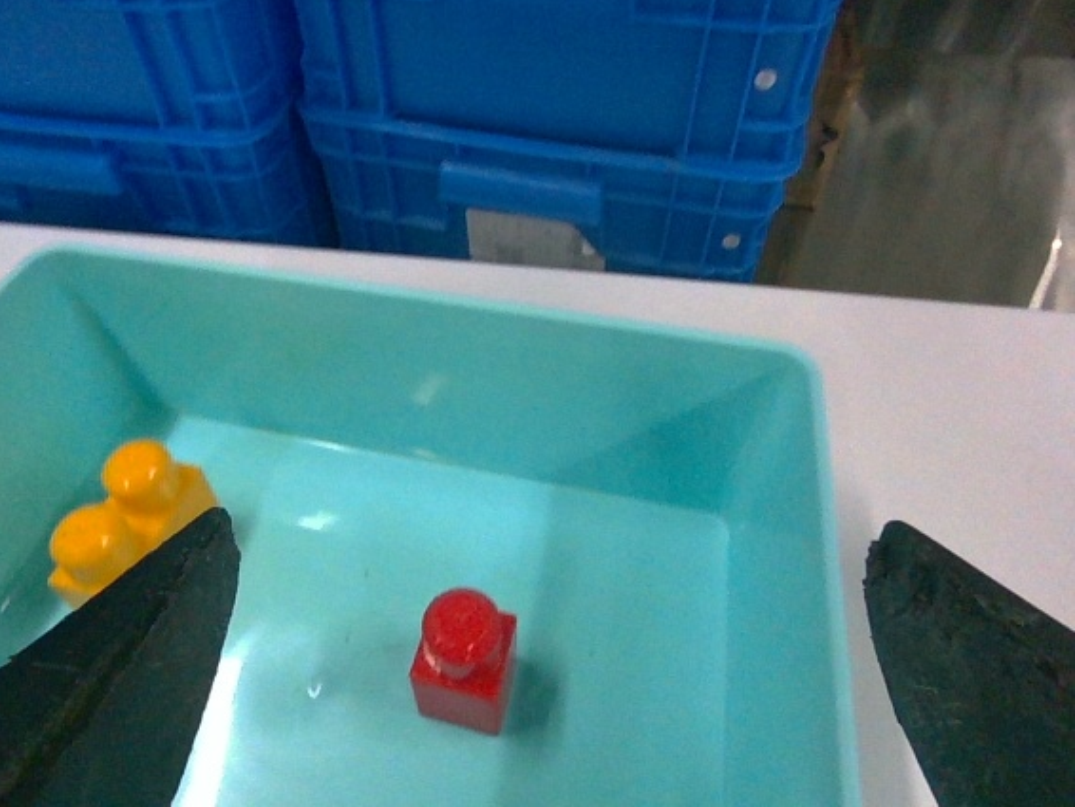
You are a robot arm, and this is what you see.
Q1. If the yellow two-stud block at pixel (156, 492) started tipping sideways toward the red block at pixel (460, 675), which side of the yellow two-stud block at pixel (156, 492), right or left as the camera sees it, would need a brace?
A1. right

Q2. Starting at the red block at pixel (460, 675) in the picture, which direction, right or left, leads horizontally to the yellow two-stud block at pixel (156, 492)?
A2. left

